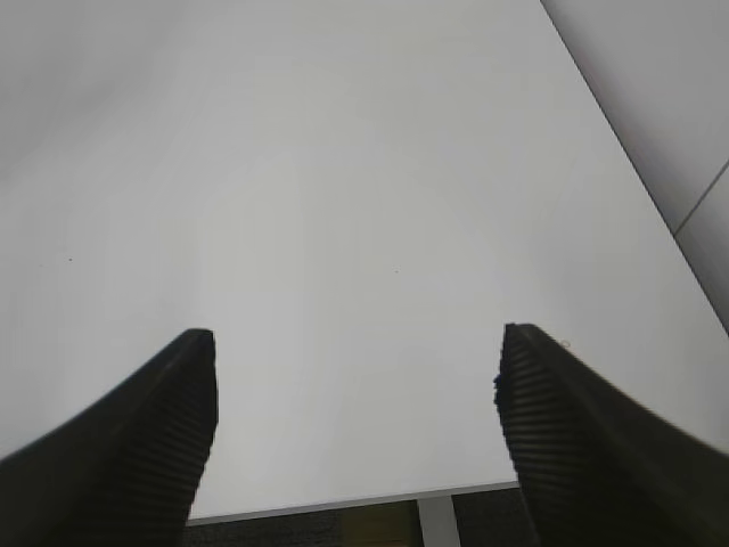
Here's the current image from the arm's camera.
**What distance separates the spot at pixel (696, 146) from the camera? No need to be exact. Write numbers in words.**
Forty-four centimetres

**I'd like the distance from the camera to the spot at pixel (322, 295). No need to be exact. Write numbers in words.**
Forty-one centimetres

**Compute the depth of the spot at pixel (170, 81) in camera coordinates. No need to be exact. Write numbers in words.**
Fifty-five centimetres

**How far does the camera sit from the spot at pixel (246, 74)? No need to be exact. Write numbers in words.**
Fifty-six centimetres

**Is the spot at pixel (229, 476) nearer to the camera than the spot at pixel (141, 401), or the other way round?**
The spot at pixel (141, 401)

**So how far away from us is the spot at pixel (547, 402) in this picture? No need to be exact. Write numbers in words.**
Ten centimetres

**What's the length of the vector from the spot at pixel (696, 146) to the spot at pixel (229, 476)? No need to be exact. Write numbers in words.**
Forty-two centimetres

**How far is the spot at pixel (322, 295) located from the spot at pixel (141, 401)? No need to be exact. Write numbers in words.**
Thirty-two centimetres

